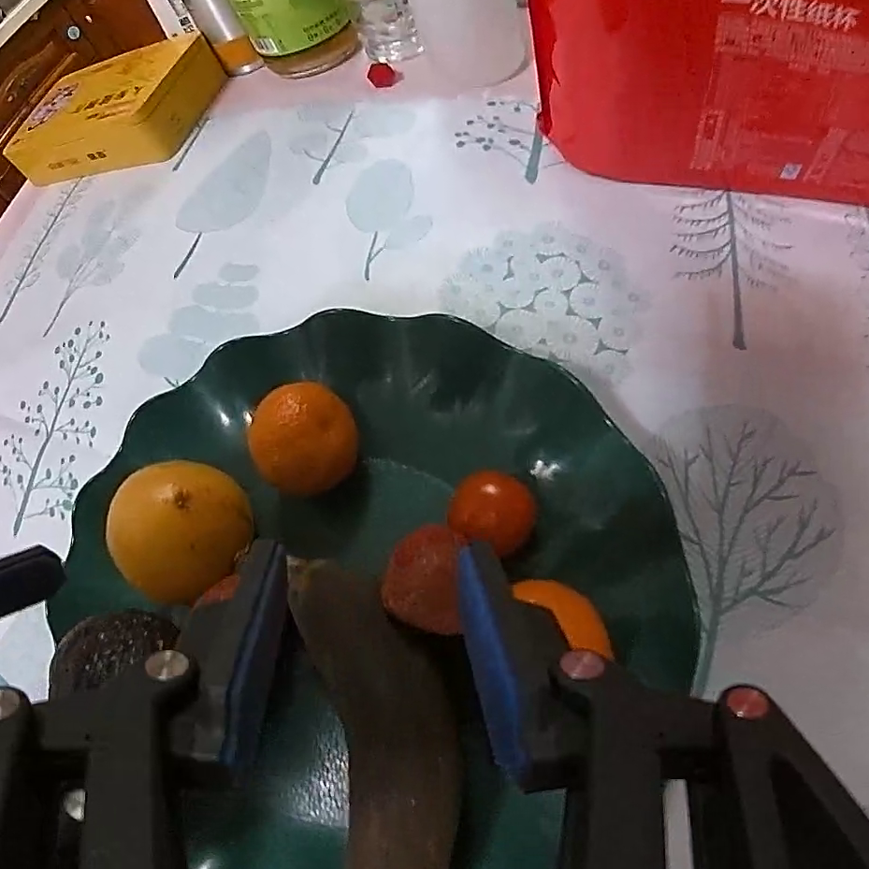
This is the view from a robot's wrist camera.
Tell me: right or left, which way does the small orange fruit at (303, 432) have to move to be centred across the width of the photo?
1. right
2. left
1

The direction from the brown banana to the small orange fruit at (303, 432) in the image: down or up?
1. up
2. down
1

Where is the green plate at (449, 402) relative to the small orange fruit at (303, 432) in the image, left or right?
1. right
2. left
1

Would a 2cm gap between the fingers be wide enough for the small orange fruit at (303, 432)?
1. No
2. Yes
1

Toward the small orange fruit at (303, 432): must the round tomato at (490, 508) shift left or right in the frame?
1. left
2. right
1

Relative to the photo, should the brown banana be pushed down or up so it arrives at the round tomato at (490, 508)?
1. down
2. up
2

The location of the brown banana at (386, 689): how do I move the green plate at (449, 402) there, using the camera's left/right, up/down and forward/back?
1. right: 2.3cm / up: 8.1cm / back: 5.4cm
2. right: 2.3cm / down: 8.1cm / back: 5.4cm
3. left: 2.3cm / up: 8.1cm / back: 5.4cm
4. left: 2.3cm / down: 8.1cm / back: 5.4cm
4

